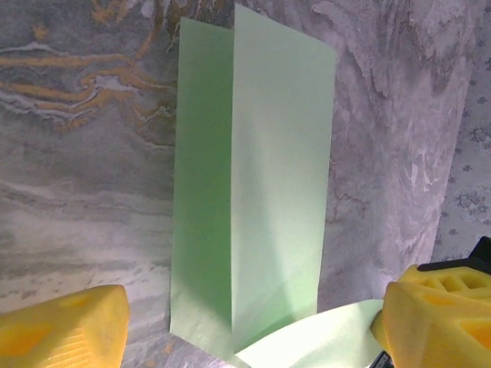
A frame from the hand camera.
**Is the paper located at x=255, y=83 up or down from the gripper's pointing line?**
up

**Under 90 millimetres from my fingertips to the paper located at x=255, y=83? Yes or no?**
yes

